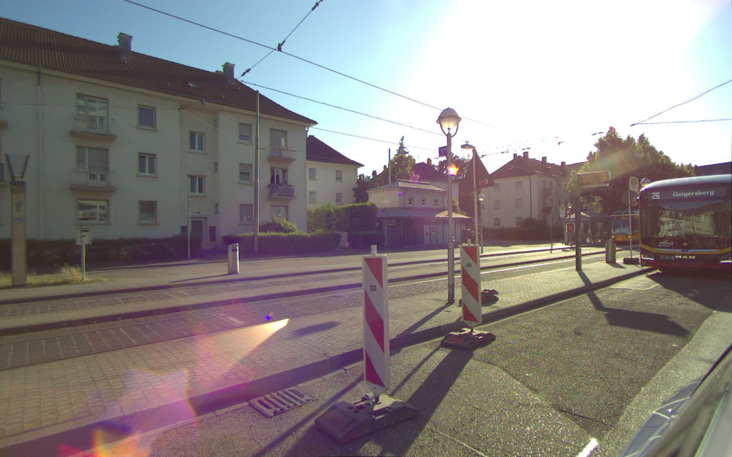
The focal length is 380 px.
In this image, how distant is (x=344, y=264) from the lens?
657 inches

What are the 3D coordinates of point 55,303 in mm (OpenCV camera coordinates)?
(-7053, 1754, 8722)

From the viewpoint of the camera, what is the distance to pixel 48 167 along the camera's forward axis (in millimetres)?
20473

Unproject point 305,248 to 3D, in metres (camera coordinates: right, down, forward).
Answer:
(-3.80, 1.57, 25.93)

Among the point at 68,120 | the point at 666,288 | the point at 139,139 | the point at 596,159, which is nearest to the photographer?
the point at 666,288

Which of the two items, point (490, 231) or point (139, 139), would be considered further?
point (490, 231)

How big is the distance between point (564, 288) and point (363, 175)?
41866mm

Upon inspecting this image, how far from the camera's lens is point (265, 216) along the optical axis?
2888 cm

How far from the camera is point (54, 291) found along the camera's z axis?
31.6 feet

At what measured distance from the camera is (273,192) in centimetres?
2859

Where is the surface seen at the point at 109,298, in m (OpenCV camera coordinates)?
(-6.14, 1.76, 9.24)

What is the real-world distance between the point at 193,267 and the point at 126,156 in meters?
11.0

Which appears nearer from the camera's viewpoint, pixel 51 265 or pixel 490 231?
pixel 51 265

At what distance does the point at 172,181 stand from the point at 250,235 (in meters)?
6.37

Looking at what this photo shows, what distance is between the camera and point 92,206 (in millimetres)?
22180

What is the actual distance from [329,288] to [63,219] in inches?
754

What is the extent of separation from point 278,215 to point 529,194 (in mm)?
46453

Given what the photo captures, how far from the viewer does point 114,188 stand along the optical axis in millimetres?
21791

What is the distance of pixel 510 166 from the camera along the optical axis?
65294 mm

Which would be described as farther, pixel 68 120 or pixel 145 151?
pixel 145 151

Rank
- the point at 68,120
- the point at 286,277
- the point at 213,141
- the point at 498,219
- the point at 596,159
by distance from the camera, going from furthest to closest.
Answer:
1. the point at 498,219
2. the point at 596,159
3. the point at 213,141
4. the point at 68,120
5. the point at 286,277

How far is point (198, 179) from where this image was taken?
27933mm

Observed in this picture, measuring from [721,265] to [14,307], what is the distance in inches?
737
